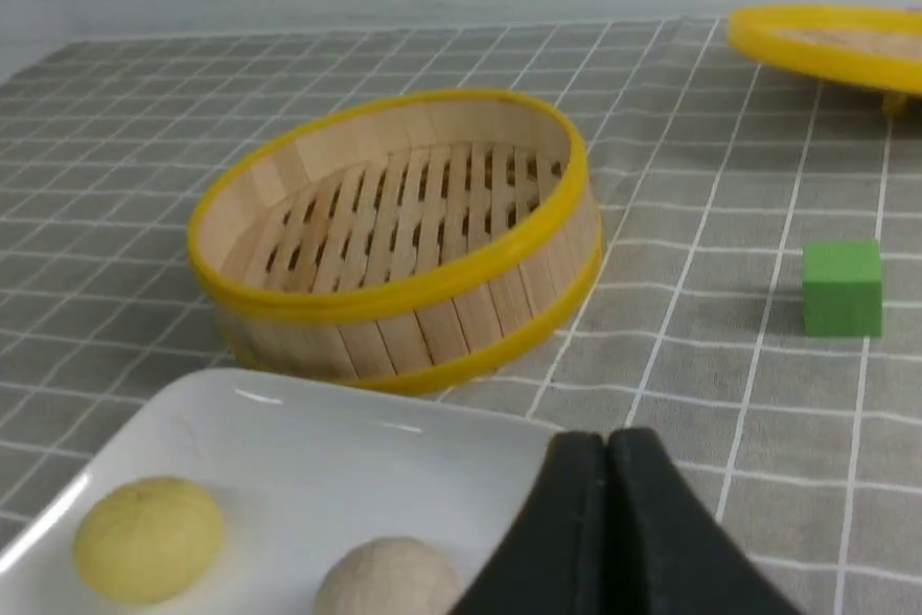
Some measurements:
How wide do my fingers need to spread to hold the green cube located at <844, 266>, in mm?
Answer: Best guess: 35mm.
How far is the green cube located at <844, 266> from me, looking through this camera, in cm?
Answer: The camera is 45.0cm from the green cube located at <844, 266>.
